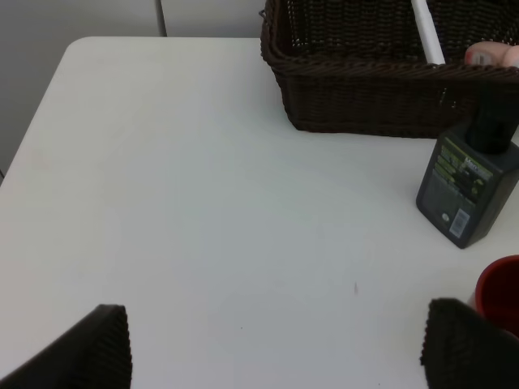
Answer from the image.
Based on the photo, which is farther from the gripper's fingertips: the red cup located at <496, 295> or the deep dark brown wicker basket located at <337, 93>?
The deep dark brown wicker basket
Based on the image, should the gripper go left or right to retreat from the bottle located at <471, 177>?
Left
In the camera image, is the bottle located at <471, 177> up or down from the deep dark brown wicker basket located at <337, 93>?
Down
